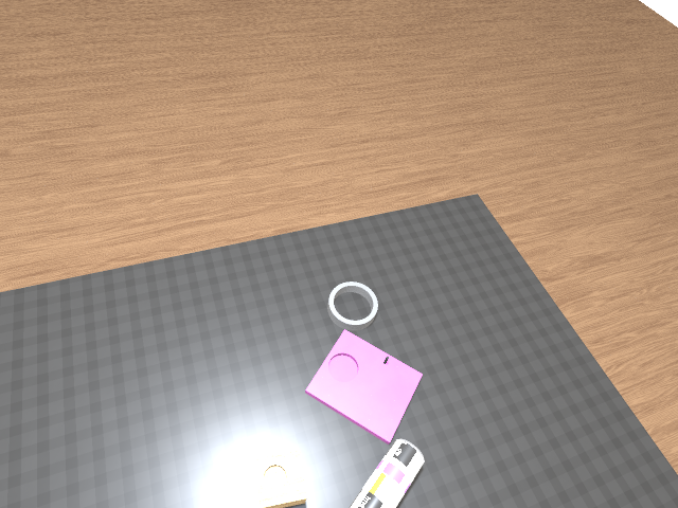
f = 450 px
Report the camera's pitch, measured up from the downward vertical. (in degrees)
37
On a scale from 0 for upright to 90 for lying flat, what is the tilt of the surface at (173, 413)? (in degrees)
90
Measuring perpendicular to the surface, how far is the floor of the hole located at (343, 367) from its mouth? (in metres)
0.010
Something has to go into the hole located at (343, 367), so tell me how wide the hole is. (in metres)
0.053
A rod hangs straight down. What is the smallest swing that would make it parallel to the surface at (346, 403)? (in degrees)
90
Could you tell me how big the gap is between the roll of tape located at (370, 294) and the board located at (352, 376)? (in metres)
0.006
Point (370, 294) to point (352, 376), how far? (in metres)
0.161
